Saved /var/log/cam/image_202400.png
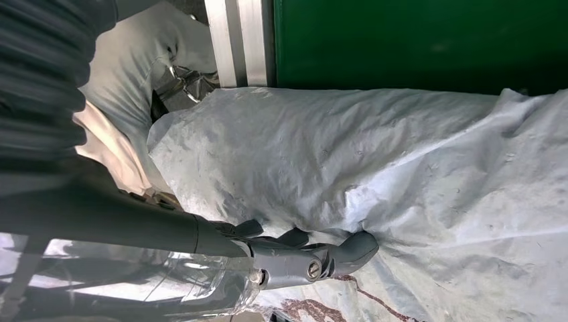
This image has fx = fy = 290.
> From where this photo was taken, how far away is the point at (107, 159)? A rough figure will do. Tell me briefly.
About 83 cm.
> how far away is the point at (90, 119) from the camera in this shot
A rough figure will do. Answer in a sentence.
Its depth is about 77 cm.
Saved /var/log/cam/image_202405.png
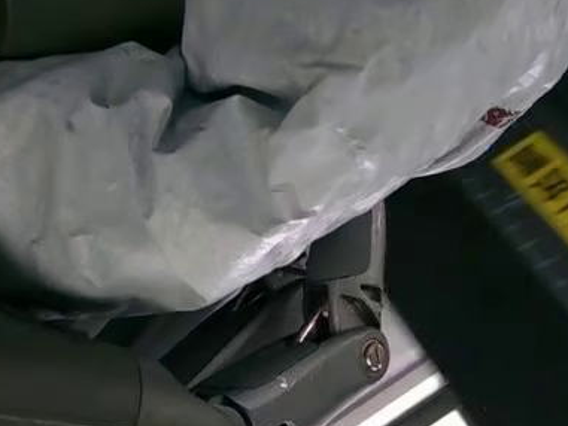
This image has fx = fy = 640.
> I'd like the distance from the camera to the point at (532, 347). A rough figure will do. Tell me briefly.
Around 20 cm.
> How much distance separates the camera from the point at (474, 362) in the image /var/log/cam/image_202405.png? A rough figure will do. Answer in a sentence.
That's 21 cm.
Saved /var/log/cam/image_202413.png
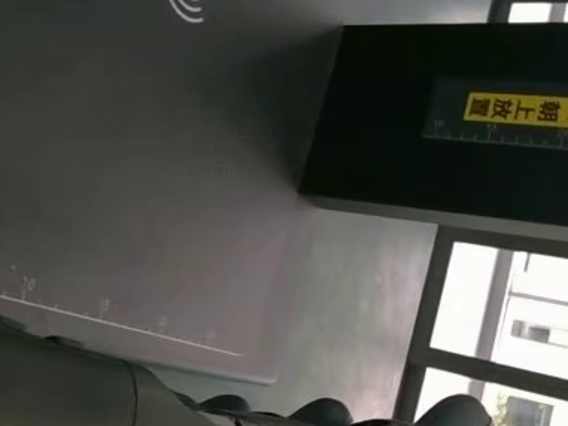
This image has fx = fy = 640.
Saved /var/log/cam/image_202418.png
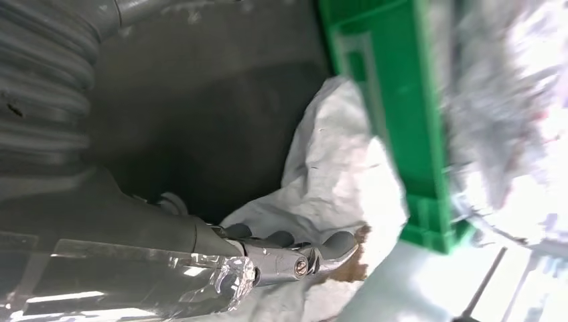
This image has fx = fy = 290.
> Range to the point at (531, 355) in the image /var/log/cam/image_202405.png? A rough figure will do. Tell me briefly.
Depth: 20 cm.
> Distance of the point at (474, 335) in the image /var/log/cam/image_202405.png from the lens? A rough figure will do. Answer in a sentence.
It's 21 cm away.
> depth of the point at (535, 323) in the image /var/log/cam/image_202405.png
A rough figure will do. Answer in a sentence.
The camera is 21 cm from the point at (535, 323) in the image /var/log/cam/image_202405.png.
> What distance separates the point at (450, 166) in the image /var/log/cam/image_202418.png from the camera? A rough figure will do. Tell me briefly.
About 22 cm from the camera.
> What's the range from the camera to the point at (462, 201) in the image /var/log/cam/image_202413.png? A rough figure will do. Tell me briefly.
Maybe 42 cm.
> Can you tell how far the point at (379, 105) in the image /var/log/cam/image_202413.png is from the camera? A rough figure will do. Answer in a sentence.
I'd estimate 48 cm.
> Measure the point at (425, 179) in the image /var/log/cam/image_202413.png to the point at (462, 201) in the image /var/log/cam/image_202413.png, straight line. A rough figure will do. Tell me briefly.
Around 3 cm, point to point.
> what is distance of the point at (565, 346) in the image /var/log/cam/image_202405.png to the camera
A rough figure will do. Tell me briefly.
About 20 cm from the camera.
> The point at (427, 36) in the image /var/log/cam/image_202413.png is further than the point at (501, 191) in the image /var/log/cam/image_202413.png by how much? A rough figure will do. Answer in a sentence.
The point at (427, 36) in the image /var/log/cam/image_202413.png sits 6 cm further back.
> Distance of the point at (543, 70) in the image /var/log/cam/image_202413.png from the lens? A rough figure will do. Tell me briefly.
Maybe 42 cm.
